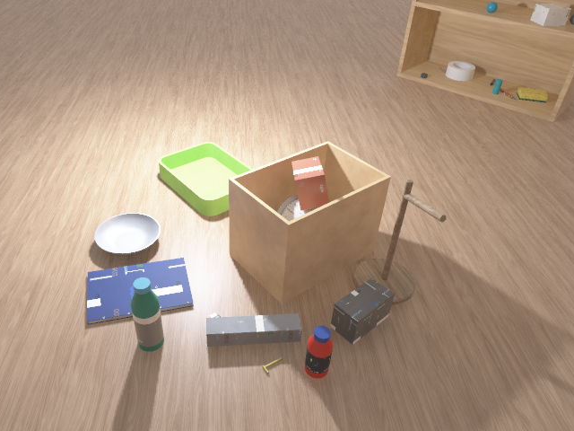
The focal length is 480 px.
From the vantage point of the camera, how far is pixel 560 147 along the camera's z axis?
172.6cm

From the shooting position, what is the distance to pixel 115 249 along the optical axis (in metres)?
1.144

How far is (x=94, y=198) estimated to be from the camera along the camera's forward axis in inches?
51.59

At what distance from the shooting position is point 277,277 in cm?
102.0

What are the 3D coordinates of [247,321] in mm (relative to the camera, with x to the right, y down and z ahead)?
(-80, 211, 954)

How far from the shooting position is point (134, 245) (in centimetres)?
116.0

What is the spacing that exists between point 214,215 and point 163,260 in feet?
0.732

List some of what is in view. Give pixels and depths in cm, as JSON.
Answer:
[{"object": "bowl", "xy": [127, 233], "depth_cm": 119.4}, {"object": "box", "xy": [361, 311], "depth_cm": 95.4}, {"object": "book", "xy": [118, 289], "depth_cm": 103.2}, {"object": "bin", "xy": [202, 175], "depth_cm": 143.6}]

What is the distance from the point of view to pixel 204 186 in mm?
1390

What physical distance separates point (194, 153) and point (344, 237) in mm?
630

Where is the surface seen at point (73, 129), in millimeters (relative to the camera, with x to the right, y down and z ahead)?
(-744, -300, 1626)

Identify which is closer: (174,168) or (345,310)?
(345,310)

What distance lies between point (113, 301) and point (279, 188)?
1.500 ft

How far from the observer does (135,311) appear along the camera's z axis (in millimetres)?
855

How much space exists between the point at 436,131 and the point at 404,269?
0.808 metres

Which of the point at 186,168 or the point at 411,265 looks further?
the point at 186,168

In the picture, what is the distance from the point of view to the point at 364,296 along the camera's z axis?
3.234ft
